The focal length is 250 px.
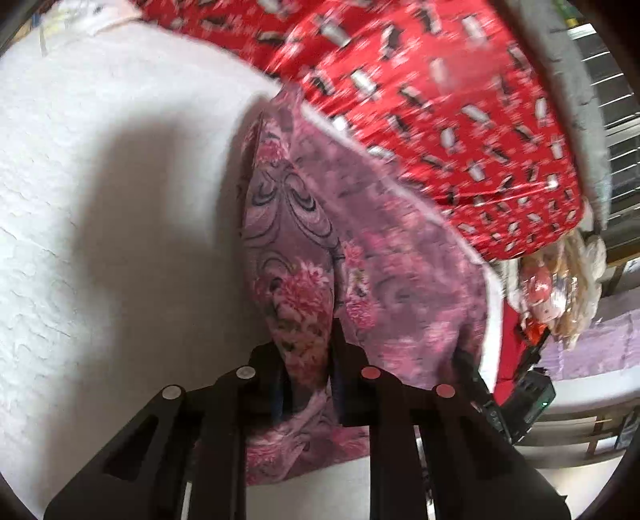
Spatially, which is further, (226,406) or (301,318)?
(301,318)

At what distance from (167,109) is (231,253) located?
12.0 cm

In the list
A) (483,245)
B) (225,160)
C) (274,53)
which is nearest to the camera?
(225,160)

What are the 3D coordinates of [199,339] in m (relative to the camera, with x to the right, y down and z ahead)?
(-0.058, 0.041, 0.118)

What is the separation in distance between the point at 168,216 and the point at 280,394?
0.111 metres

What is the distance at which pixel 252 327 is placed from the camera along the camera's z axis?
0.139 meters

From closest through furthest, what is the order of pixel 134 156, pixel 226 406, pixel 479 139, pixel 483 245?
1. pixel 226 406
2. pixel 134 156
3. pixel 479 139
4. pixel 483 245

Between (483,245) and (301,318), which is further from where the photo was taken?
(483,245)

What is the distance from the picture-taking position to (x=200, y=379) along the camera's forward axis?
11.2 centimetres

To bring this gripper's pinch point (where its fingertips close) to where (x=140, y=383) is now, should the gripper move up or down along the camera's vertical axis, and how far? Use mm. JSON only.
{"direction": "down", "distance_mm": 26}

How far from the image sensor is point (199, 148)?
0.471ft

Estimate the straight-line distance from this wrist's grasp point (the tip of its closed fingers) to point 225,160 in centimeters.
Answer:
12.3

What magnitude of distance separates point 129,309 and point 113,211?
0.054m

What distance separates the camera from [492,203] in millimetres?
345

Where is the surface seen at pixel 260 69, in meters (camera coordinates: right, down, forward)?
(-0.061, -0.244, 0.238)

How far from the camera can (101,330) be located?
0.282ft

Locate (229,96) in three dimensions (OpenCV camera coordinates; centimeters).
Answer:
(-7.0, -14.5, 17.1)

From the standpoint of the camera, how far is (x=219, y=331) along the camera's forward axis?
0.415 ft

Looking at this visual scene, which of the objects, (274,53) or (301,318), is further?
(274,53)

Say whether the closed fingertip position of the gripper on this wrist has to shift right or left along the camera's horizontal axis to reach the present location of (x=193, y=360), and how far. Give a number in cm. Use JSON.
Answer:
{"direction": "left", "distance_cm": 6.1}

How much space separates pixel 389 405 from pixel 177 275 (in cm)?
11.7

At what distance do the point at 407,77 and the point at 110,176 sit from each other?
307 mm

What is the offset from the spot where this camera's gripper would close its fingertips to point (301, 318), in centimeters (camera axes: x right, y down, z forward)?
(-0.3, -1.2, -3.4)

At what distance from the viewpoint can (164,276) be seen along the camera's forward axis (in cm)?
11.5

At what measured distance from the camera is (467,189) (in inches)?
13.39

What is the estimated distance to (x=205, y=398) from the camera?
67 mm

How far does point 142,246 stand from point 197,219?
3.7cm
